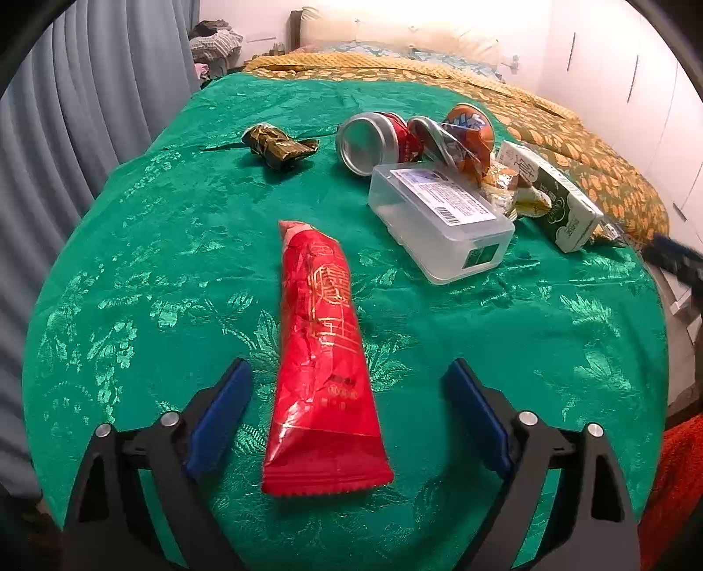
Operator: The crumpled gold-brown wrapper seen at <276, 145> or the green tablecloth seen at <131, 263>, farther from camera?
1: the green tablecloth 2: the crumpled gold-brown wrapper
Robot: 2: the crumpled gold-brown wrapper
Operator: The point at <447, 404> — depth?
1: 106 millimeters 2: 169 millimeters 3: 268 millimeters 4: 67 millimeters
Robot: 1: 106 millimeters
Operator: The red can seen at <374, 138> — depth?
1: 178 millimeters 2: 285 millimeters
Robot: 1: 178 millimeters
